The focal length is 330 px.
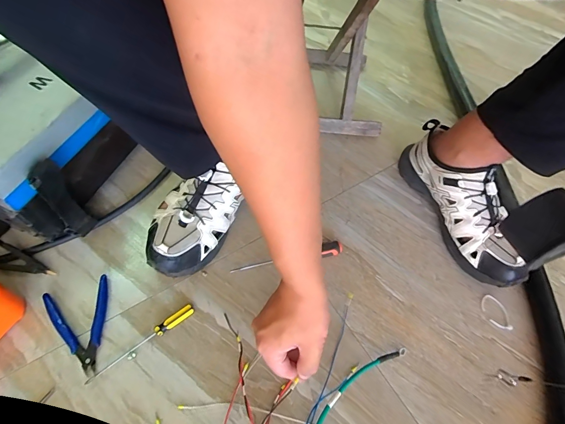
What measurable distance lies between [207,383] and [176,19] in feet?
1.294

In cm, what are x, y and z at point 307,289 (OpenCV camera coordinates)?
(2.4, 7.5, 32.6)

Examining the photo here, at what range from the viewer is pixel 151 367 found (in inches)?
16.51

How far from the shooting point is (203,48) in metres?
0.211

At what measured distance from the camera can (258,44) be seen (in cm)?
21.7

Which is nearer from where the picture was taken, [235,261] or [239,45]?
[239,45]

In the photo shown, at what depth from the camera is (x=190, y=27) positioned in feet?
0.662

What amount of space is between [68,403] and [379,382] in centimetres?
37.9

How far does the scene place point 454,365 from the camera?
44.8 cm

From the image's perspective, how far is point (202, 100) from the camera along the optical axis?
23.3cm

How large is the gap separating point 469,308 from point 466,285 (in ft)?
0.113

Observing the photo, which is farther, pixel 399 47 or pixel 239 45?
pixel 399 47

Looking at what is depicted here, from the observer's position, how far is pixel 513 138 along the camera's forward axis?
42.1 cm

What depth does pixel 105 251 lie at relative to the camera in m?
0.491

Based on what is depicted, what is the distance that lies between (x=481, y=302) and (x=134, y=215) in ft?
1.804

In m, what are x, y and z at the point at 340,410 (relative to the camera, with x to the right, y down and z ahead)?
(0.071, 0.244, 0.411)

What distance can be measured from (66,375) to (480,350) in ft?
1.776

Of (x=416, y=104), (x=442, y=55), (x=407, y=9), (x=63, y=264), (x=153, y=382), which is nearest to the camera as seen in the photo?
(x=153, y=382)

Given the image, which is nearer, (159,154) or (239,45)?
(239,45)

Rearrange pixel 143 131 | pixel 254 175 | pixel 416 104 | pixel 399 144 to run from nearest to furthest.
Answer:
pixel 254 175, pixel 143 131, pixel 399 144, pixel 416 104

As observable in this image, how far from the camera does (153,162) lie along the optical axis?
0.579m

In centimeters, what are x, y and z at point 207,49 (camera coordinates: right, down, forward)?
(-4.8, -10.2, 21.1)

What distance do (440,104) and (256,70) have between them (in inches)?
25.42
